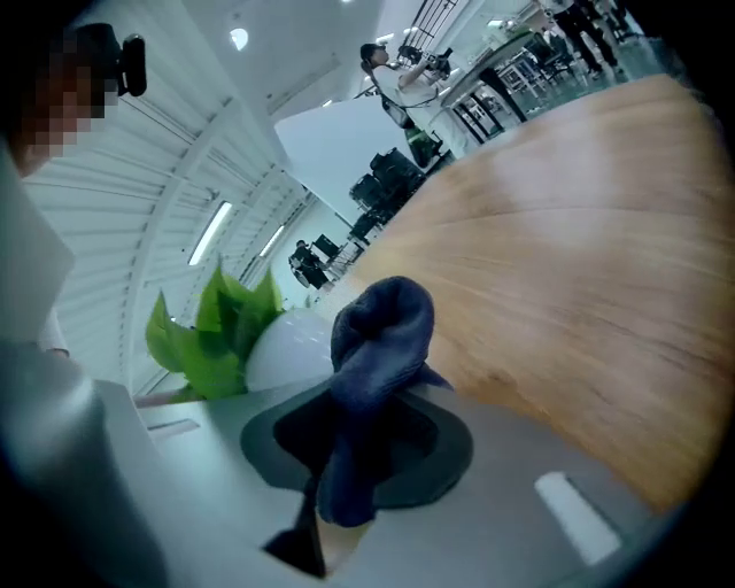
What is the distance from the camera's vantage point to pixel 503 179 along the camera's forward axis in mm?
234

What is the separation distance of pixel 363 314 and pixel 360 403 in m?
0.042

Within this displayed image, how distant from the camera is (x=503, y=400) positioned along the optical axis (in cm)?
8.2

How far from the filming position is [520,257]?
0.135 meters

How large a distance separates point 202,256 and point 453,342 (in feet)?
14.081

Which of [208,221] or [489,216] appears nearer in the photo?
[489,216]

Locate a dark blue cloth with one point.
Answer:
(379, 334)

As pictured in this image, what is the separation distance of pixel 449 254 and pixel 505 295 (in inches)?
5.06

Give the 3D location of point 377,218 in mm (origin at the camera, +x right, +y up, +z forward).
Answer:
(137, 725, 1718)

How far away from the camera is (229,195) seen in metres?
2.341

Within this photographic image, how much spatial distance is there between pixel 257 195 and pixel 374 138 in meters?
2.808

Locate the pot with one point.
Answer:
(288, 339)

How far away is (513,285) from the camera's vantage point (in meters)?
0.127

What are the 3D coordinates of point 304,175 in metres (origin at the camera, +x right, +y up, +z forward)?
(-1.110, 2.146, 2.845)

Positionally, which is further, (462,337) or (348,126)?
(348,126)

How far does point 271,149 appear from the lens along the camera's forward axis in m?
2.106

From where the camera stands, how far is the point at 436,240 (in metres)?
0.304

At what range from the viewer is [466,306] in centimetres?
16.0
